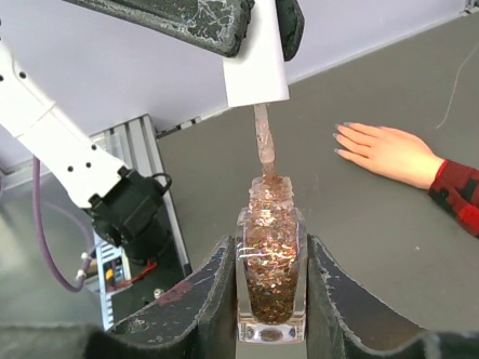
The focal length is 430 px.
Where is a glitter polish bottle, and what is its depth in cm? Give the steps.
Position in the image: (271, 237)
Opposite edges: (271, 178), (271, 343)
Size in pixels = 343 - 178 = 165 px
Real size: about 4.7 cm
Distance from the camera = focal length * real size / size in pixels = 430 * 4.7 / 165 = 12.2 cm
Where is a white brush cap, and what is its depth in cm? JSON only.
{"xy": [255, 75], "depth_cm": 10.7}
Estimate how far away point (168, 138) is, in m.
0.772
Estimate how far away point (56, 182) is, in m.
0.750
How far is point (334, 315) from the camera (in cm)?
8.4
